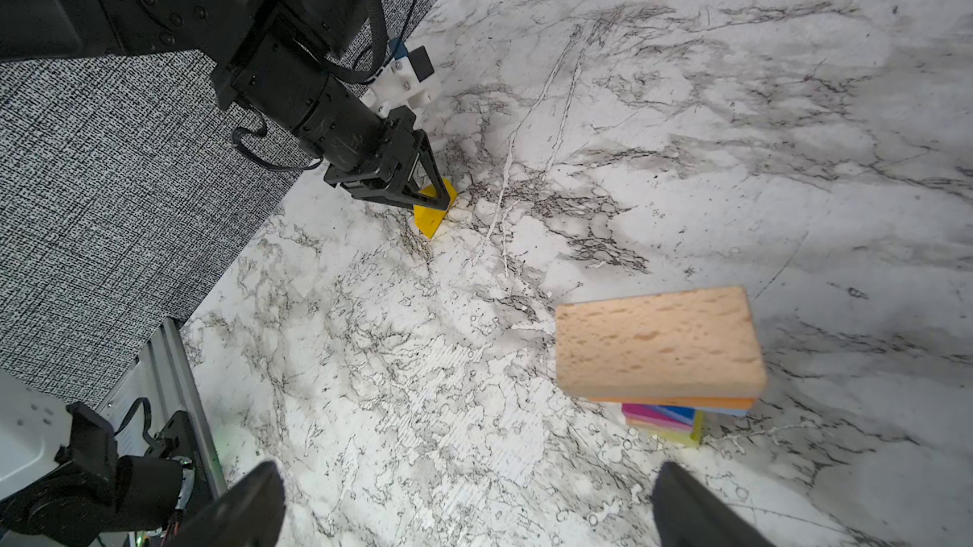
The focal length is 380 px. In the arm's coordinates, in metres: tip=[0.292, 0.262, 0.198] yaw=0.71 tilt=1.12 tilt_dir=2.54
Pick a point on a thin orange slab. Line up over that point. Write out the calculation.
Thin orange slab: at (677, 399)
Going straight down, the gripper lands at: (606, 517)
Offset right in the picture ≈ 0.053 m
Offset up in the picture ≈ 0.025 m
Picture right, in the arm's axes = (cos(yaw), sin(yaw)) = (cos(0.71), sin(0.71)) = (0.758, 0.652)
Picture up, in the arm's axes = (-sin(yaw), cos(yaw)) = (-0.652, 0.758)
Move = offset right · picture right + offset up · picture up = 0.053 · (0.758, 0.652) + 0.025 · (-0.652, 0.758) = (0.024, 0.054) m
Target = tip + move = (0.292, 0.262) + (0.024, 0.054) = (0.316, 0.316) m
Distance to move = √(0.024² + 0.054²) = 0.059 m
Lined up already (within 0.02 m)? 0.059 ≥ 0.02, so no
